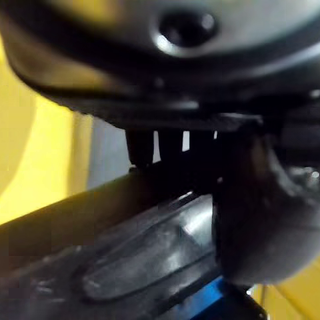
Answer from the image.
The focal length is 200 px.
how far away is point (45, 217) from the housing at pixel (99, 267)
Roughly 2.6 cm.
What's the depth to the housing at pixel (99, 267)?
Roughly 7.0 cm.
Distance of point (155, 41) from camera < 3 cm? Write 1 for yes and 0 for no.
0
Which is at a greater distance from the camera, point (222, 221) or point (308, 201)?
Point (222, 221).
Is point (45, 217) more than 4 cm from where the picture was taken? Write 1 for yes and 0 for no.
1
which is deeper point (134, 160) or point (96, 102)
Point (134, 160).
